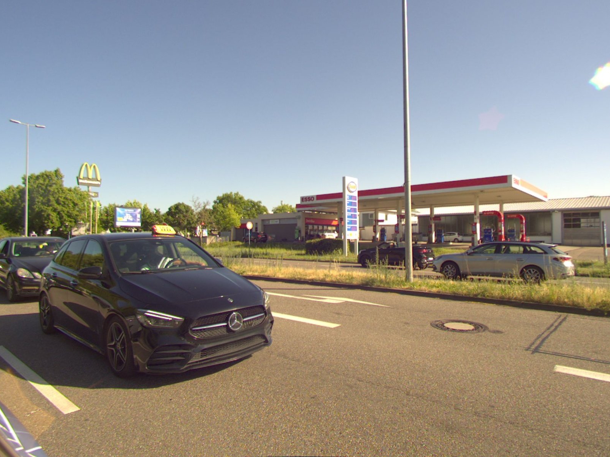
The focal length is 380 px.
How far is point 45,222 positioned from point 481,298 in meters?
91.8

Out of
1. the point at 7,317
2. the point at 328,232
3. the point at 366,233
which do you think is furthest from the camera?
the point at 366,233

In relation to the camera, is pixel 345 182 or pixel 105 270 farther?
pixel 345 182

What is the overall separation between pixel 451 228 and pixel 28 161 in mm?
51751

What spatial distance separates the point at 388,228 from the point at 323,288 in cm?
5544

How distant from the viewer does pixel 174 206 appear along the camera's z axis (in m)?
73.0

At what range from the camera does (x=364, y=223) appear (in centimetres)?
7168

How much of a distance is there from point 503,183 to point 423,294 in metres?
26.6

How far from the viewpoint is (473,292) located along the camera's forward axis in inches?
329

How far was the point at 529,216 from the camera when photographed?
1987 inches

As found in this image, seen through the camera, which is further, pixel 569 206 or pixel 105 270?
pixel 569 206

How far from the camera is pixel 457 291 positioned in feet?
28.1

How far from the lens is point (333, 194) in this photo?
139 ft

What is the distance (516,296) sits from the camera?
7767 millimetres

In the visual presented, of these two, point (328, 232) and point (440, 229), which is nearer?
point (440, 229)

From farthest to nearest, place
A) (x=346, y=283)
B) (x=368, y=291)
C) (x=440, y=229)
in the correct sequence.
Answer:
(x=440, y=229), (x=346, y=283), (x=368, y=291)

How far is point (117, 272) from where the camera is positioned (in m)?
4.28

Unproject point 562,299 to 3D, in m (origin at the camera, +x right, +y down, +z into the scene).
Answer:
(4.90, 1.32, 7.26)

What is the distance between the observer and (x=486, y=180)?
1261 inches

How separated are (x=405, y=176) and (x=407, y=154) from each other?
0.55m

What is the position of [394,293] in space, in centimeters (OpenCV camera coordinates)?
(217, 152, 922)

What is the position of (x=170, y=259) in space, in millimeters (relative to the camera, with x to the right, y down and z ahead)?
(-2119, 479, 5976)

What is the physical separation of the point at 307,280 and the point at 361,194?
30.0m
